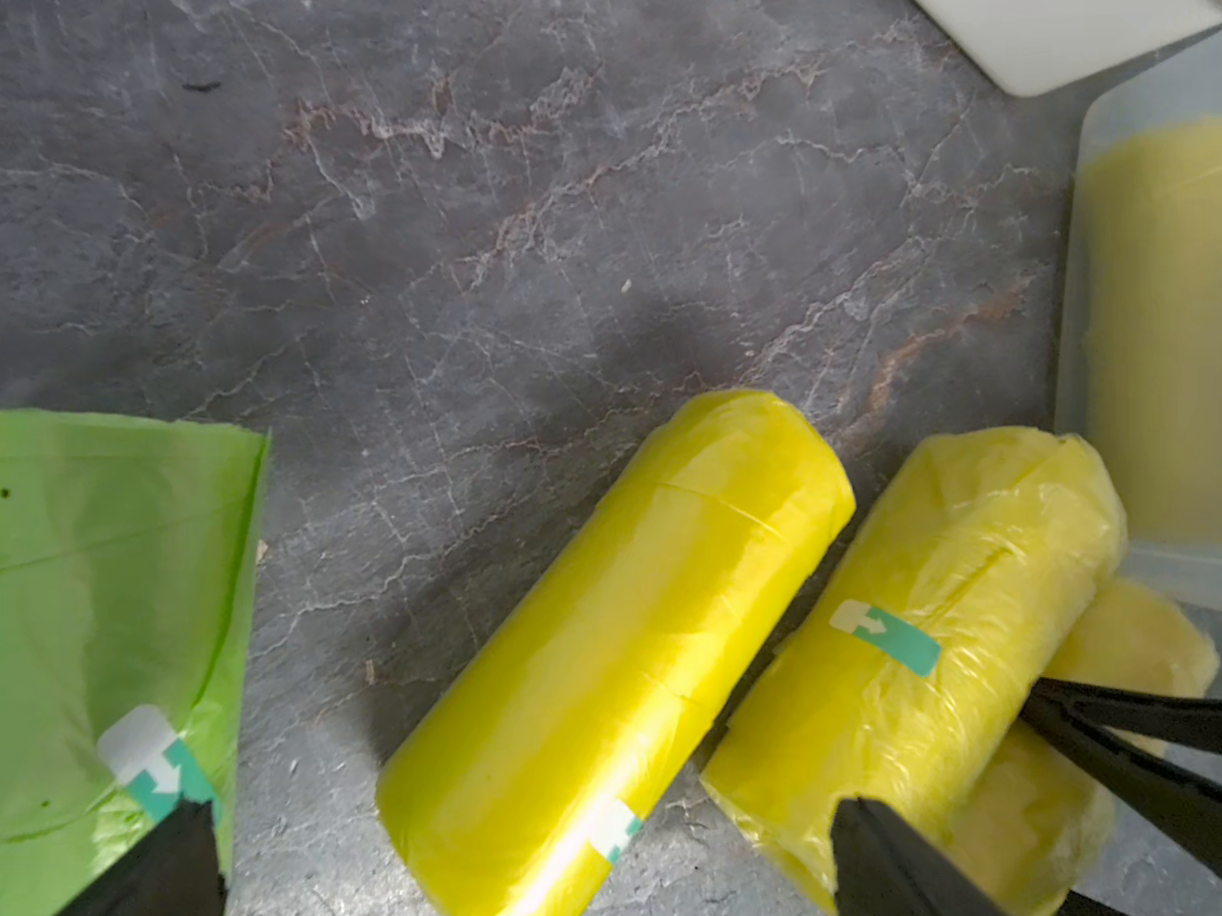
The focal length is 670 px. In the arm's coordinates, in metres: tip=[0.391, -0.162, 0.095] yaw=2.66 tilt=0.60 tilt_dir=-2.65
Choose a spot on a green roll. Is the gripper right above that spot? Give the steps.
Green roll: pixel (105, 582)
Where the gripper would land: (420, 708)
Offset right in the image ≈ -0.058 m
Offset up in the image ≈ 0.034 m
Image right, in the arm's axes = (cos(yaw), sin(yaw)) = (cos(2.66), sin(2.66)) = (-0.886, 0.463)
Image up, in the arm's axes = (-sin(yaw), cos(yaw)) = (-0.463, -0.886)
Move = offset right × image right + offset up × image up = -0.058 × (-0.886, 0.463) + 0.034 × (-0.463, -0.886) = (0.036, -0.057) m
Target = tip + move = (0.391, -0.162) + (0.036, -0.057) = (0.427, -0.219) m
Length of the move = √(0.036² + (-0.057)²) = 0.067 m
Lined up (within 0.02 m)? 0.067 ≥ 0.02, so no
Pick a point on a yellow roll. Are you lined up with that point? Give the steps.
Yellow roll: pixel (519, 791)
Where the gripper would land: (420, 708)
Offset right in the image ≈ 0.015 m
Offset up in the image ≈ -0.010 m
Image right, in the arm's axes = (cos(yaw), sin(yaw)) = (cos(2.66), sin(2.66)) = (-0.886, 0.463)
Image up, in the arm's axes = (-sin(yaw), cos(yaw)) = (-0.463, -0.886)
Move = offset right × image right + offset up × image up = 0.015 × (-0.886, 0.463) + (-0.010) × (-0.463, -0.886) = (-0.009, 0.016) m
Target = tip + move = (0.391, -0.162) + (-0.009, 0.016) = (0.382, -0.146) m
Length of the move = √((-0.009)² + 0.016²) = 0.018 m
Lined up (within 0.02 m)? 0.018 < 0.02, so yes
